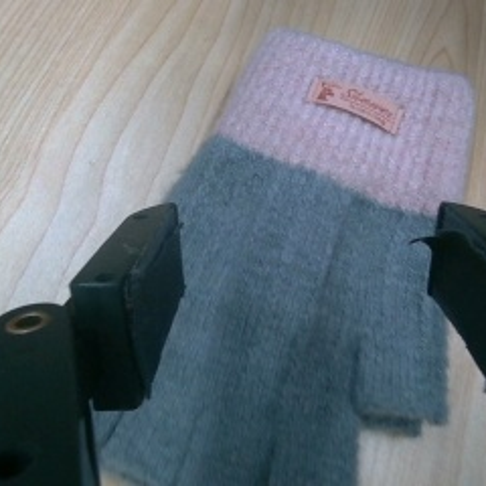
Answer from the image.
End to end, the pink cloth spans about 8.1 centimeters.
The small sewn label at x=333, y=94 and the pink cloth at x=403, y=167 are 3.3 centimeters apart.
